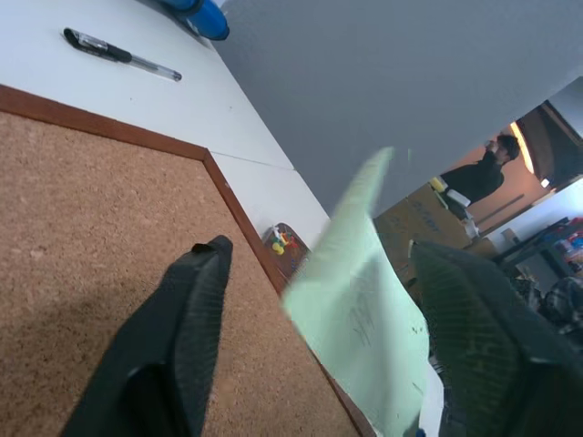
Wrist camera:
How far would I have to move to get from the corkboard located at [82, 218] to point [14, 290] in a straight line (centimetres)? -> About 5 cm.
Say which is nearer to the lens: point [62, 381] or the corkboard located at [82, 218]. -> Point [62, 381] is nearer.
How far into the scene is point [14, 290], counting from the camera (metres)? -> About 0.12 m from the camera.
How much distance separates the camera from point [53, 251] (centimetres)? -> 15 cm or so.
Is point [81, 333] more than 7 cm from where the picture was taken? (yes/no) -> yes
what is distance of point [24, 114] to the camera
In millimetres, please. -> Roughly 173 mm.
